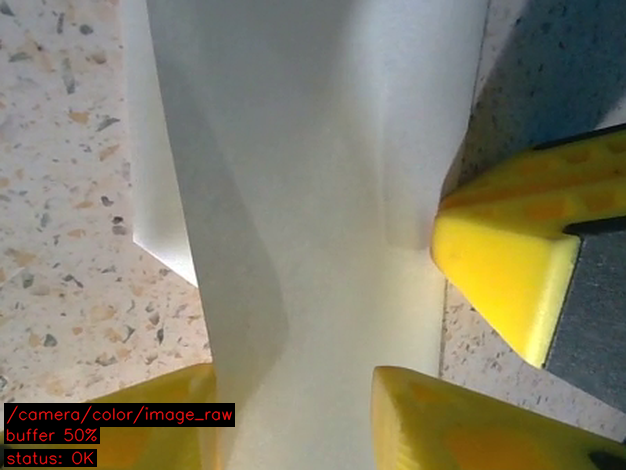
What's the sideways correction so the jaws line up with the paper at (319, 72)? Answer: Right 0.004 meters.
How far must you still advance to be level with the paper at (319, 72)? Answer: 0.044 meters.
